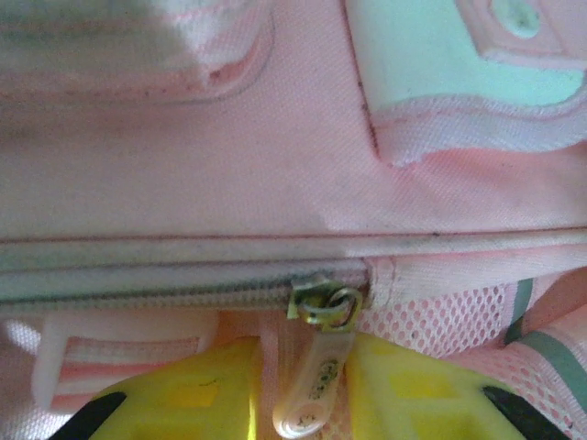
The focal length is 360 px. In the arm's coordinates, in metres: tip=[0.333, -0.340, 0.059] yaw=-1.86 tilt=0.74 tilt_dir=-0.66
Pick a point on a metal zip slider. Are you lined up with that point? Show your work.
Metal zip slider: at (326, 304)
Where the gripper would land if lowered straight down: (303, 351)
Error right in the picture ≈ -0.002 m
Error up in the picture ≈ 0.012 m
Picture right, in the arm's axes = (cos(yaw), sin(yaw)) = (cos(-1.86), sin(-1.86)) = (-0.285, -0.958)
Picture up, in the arm's axes = (-sin(yaw), cos(yaw)) = (0.958, -0.285)
Move = error right · picture right + error up · picture up = -0.002 · (-0.285, -0.958) + 0.012 · (0.958, -0.285) = (0.012, -0.002) m
Target = tip + move = (0.333, -0.340) + (0.012, -0.002) = (0.345, -0.342) m
Distance to move = √(0.012² + (-0.002)²) = 0.012 m
Lined up (within 0.02 m)? 0.012 < 0.02, so yes
